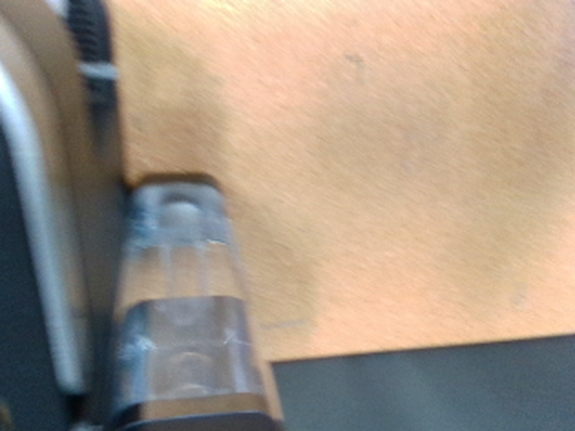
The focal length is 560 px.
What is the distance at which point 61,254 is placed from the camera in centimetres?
17.9

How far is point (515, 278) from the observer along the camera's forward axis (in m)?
0.610

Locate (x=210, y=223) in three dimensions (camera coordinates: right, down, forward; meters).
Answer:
(-0.060, 0.006, 0.438)

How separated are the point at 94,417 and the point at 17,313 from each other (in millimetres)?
63

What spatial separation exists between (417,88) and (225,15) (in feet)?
0.590

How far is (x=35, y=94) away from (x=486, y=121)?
0.446 m

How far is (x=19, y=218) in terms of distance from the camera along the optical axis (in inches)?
6.55

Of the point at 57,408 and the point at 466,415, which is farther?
the point at 466,415

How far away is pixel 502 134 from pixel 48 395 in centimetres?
46.8

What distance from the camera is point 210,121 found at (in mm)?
476

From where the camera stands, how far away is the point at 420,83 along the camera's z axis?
0.498 metres

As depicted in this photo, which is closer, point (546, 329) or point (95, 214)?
point (95, 214)

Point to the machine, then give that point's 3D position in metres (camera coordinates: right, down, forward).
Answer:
(415, 389), at (0.130, 0.178, 0.570)

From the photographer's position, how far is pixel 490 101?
51.8 centimetres

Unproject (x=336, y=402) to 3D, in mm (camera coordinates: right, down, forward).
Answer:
(49, 184, 551)

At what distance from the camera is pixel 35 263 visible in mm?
174

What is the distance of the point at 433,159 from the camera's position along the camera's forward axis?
0.532 metres

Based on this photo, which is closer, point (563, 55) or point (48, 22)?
point (48, 22)
